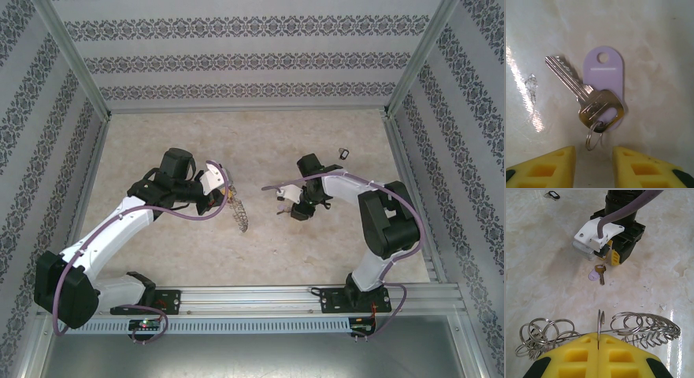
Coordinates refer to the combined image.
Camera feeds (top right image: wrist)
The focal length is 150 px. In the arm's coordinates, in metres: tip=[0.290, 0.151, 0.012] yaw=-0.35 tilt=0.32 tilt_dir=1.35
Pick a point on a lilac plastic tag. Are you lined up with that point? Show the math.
Lilac plastic tag: at (605, 74)
Where the gripper would land: (594, 151)
Offset right in the image ≈ 0.006 m
Offset up in the image ≈ 0.048 m
Image right, in the arm's axes = (cos(yaw), sin(yaw)) = (cos(-0.35), sin(-0.35)) = (0.939, -0.343)
Image up, in the arm's axes = (-sin(yaw), cos(yaw)) = (0.343, 0.939)
Move = offset right × image right + offset up × image up = 0.006 × (0.939, -0.343) + 0.048 × (0.343, 0.939) = (0.022, 0.043) m
Goal = tip + move = (0.290, 0.151) + (0.022, 0.043) = (0.312, 0.194) m
Distance to move = √(0.022² + 0.043²) = 0.048 m
Lined up (within 0.02 m)? 0.048 ≥ 0.02, so no
